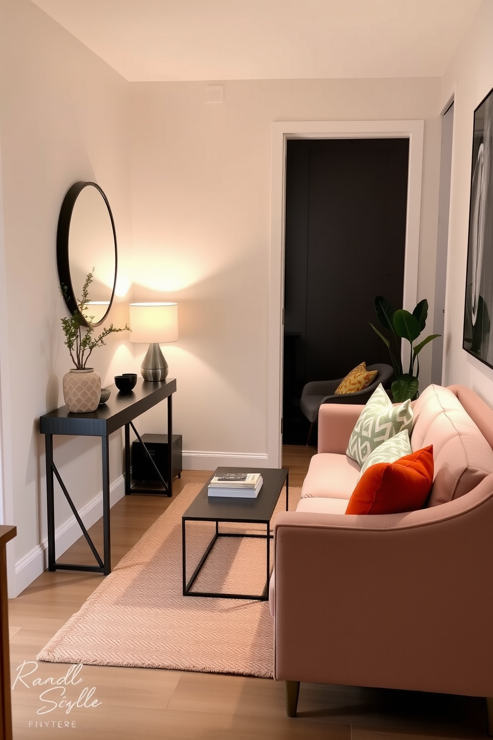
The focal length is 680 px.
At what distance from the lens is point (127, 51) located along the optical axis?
3896 millimetres

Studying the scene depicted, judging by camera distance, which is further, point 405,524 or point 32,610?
point 32,610

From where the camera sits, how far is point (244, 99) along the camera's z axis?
14.8 ft

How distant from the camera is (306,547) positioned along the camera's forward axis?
1.99m

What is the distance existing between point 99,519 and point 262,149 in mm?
2607

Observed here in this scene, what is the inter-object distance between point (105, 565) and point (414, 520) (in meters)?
1.77

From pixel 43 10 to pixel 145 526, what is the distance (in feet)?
8.85

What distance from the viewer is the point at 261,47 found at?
3.78 meters

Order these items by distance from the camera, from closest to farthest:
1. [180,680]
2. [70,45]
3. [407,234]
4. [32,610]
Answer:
[180,680]
[32,610]
[70,45]
[407,234]

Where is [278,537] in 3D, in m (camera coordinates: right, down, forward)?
(0.09, 0.50, 2.01)

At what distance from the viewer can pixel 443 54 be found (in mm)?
3893

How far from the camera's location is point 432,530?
191 cm

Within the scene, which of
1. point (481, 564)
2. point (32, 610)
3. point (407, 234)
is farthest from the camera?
point (407, 234)

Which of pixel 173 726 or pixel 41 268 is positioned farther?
pixel 41 268

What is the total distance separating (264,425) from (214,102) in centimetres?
222

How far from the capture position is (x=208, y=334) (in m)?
4.75

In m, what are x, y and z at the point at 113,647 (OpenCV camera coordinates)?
(-0.50, 1.04, 2.54)

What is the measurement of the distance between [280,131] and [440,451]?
2905 millimetres

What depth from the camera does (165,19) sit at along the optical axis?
3359 mm

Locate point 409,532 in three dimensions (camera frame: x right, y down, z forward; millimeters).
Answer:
(464, 464, 1929)

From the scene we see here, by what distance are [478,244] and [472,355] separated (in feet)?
1.64

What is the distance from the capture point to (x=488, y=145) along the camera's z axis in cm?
279

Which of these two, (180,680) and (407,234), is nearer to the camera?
(180,680)
